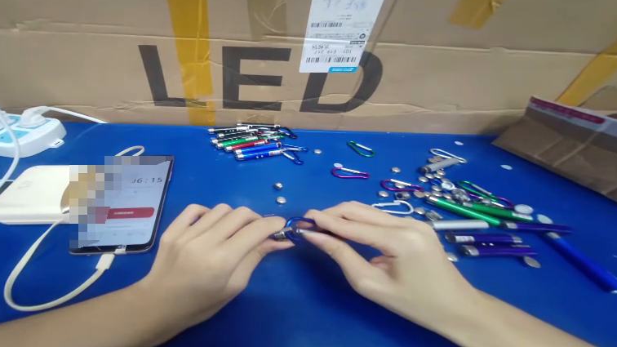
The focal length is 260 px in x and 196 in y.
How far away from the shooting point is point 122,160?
28.0cm

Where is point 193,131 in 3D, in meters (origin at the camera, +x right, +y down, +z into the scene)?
(-0.184, -0.088, 0.381)

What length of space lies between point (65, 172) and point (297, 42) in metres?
0.34

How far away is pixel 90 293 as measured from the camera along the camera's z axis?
183 mm

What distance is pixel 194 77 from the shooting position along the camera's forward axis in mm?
319

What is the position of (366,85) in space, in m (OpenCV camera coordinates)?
(0.079, -0.166, 0.384)

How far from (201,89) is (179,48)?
0.08 metres

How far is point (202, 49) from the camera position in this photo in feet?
0.94

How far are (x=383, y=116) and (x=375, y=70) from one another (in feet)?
0.34

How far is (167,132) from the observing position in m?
0.37

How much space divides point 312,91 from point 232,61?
129 millimetres

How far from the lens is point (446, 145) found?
470 mm

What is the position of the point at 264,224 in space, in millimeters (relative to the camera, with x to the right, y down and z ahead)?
(-31, 45, 181)

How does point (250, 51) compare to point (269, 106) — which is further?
point (269, 106)

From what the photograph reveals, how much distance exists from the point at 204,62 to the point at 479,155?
43.3 centimetres

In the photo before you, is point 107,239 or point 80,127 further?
point 80,127

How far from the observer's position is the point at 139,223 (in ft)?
0.75

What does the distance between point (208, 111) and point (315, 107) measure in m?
0.17

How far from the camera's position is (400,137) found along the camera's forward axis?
46.8 centimetres

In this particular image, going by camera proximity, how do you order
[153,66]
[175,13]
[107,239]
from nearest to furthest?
[107,239] → [175,13] → [153,66]

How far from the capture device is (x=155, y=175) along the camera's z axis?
0.909 feet

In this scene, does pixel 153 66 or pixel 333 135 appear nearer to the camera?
pixel 153 66

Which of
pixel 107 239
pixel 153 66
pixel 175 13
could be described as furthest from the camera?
pixel 153 66
